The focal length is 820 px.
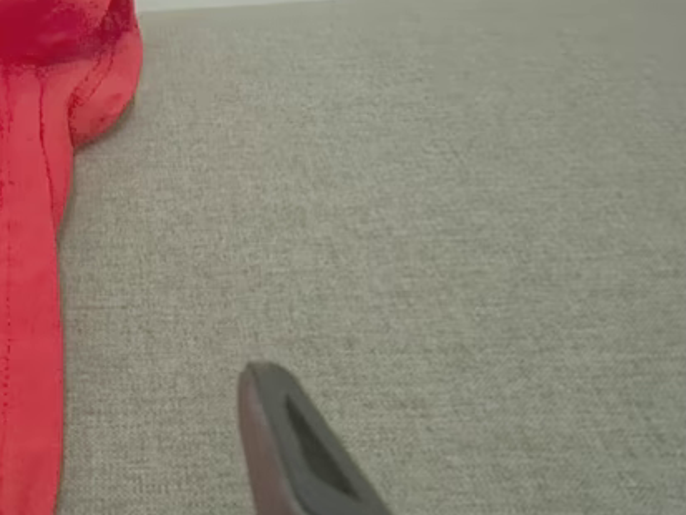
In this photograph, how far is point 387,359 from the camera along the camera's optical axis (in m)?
0.199

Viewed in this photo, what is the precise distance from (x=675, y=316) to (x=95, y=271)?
0.472 feet

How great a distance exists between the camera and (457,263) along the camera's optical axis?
23.2 centimetres

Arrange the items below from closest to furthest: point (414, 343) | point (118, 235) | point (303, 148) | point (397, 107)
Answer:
1. point (414, 343)
2. point (118, 235)
3. point (303, 148)
4. point (397, 107)

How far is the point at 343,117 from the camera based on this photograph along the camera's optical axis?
0.975 feet

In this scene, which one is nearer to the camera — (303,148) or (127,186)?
(127,186)

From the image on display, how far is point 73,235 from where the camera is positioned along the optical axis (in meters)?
0.225

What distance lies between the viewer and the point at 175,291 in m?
0.209

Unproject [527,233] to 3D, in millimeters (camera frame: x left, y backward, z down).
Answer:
(-48, -248, -6)

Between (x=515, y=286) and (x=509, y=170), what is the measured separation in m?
0.059

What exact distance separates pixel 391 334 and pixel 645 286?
0.069 m

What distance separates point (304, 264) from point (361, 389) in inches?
1.83

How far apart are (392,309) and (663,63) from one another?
198 mm

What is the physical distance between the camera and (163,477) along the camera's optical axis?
0.164 meters

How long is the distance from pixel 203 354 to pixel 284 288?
0.032 meters

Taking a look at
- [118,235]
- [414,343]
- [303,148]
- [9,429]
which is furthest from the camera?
[303,148]

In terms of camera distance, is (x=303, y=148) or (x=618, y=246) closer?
(x=618, y=246)

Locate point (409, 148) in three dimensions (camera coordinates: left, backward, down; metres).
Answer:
(-0.019, -0.281, -0.034)

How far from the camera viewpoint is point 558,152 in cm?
28.9

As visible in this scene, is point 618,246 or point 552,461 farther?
point 618,246

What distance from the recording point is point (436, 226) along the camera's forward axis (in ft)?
0.806

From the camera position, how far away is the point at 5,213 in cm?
21.6

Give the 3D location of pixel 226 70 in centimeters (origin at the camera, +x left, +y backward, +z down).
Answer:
(4.6, -33.1, -7.3)
